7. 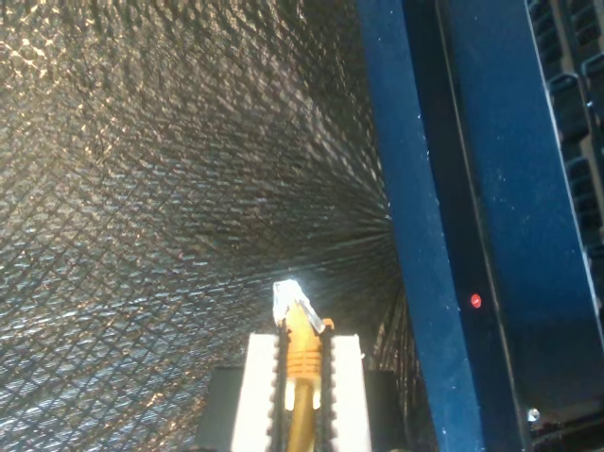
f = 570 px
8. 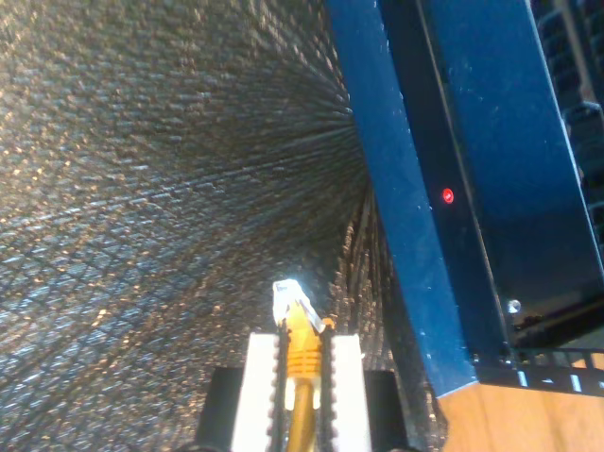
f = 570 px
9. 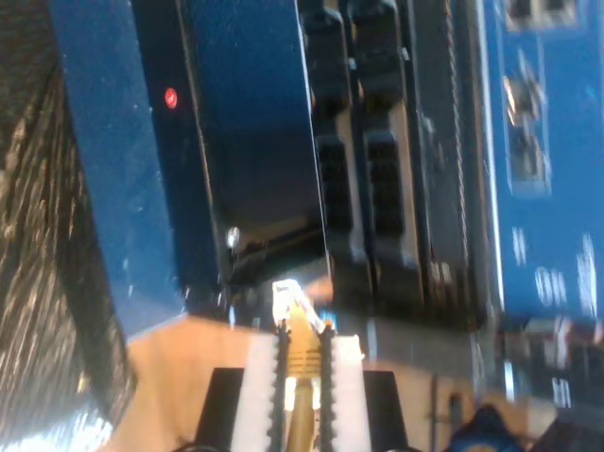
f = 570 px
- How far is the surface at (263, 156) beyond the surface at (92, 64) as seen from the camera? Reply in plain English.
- Relative to the surface at (92, 64), the surface at (263, 156) is further back by 11.2cm.
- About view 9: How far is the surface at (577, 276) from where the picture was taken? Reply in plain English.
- The surface at (577, 276) is at a depth of 22.7cm.
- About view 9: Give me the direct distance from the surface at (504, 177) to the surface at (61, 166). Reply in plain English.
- The real-world distance between the surface at (504, 177) and the surface at (61, 166) is approximately 21.1cm.
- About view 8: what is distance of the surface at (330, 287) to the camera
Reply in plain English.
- The image puts the surface at (330, 287) at a depth of 36.5cm.
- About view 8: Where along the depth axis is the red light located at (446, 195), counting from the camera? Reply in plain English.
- The red light located at (446, 195) sits 44.2cm from the camera.
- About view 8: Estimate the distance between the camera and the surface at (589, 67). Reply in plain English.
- The depth of the surface at (589, 67) is 31.3cm.
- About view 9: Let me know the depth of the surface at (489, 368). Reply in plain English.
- The camera sees the surface at (489, 368) at a depth of 25.4cm.
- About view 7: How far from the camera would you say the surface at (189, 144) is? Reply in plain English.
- The scene depth at the surface at (189, 144) is 37.6cm.
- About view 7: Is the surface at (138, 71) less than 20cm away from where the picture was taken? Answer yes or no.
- no
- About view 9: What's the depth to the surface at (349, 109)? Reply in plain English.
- The surface at (349, 109) is at a depth of 26.6cm.
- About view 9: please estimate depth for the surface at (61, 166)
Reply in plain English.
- The surface at (61, 166) is at a depth of 29.2cm.
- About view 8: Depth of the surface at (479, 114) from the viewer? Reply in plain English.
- The camera's distance to the surface at (479, 114) comes out to 49.5cm.
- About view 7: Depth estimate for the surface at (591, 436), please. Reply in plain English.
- The surface at (591, 436) is at a depth of 49.0cm.
